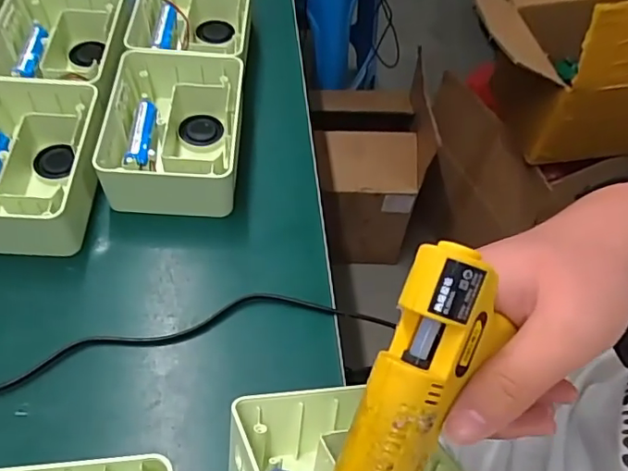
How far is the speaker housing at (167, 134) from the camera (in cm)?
44.5
